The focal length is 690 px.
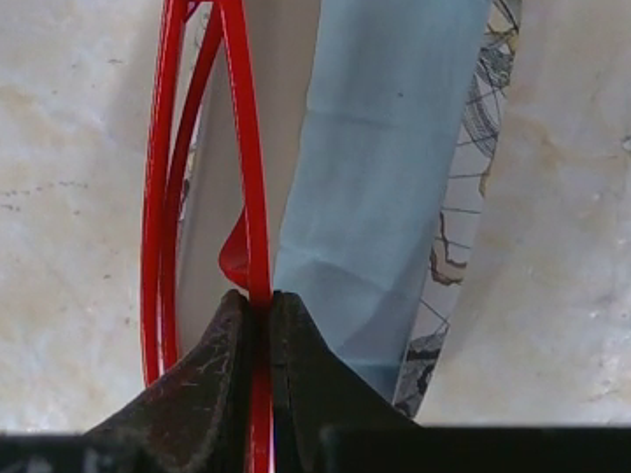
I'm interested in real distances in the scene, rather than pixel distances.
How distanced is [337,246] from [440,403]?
6.9 cm

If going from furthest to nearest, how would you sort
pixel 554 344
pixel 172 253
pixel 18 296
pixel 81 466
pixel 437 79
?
pixel 18 296 → pixel 554 344 → pixel 437 79 → pixel 172 253 → pixel 81 466

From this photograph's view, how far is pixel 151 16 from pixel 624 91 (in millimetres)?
165

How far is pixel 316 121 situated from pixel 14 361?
0.573 ft

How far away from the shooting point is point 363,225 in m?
0.223

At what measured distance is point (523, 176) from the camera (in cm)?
22.4

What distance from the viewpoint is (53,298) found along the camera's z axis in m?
0.286

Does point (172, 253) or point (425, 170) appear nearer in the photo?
point (172, 253)

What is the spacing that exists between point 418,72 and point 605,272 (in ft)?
0.288

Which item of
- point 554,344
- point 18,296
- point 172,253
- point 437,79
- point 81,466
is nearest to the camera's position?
point 81,466

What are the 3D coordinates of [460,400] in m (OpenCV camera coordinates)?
(0.050, 0.057, 0.244)

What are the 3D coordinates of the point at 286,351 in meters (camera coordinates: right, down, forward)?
(-0.005, 0.018, 0.107)

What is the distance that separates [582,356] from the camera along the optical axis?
0.752 ft

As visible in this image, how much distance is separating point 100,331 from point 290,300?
0.560ft

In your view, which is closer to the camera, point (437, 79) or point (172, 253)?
point (172, 253)

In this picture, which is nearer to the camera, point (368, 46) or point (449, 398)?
point (368, 46)

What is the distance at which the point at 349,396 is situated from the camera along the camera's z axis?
90 millimetres

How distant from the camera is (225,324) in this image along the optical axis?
12.0 cm

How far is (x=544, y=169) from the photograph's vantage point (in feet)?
0.729

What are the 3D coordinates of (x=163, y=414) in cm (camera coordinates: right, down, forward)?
(-1.8, 2.1, 8.2)

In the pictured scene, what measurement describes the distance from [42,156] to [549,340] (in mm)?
205

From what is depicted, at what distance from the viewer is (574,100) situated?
0.708 feet

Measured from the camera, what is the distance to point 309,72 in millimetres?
234
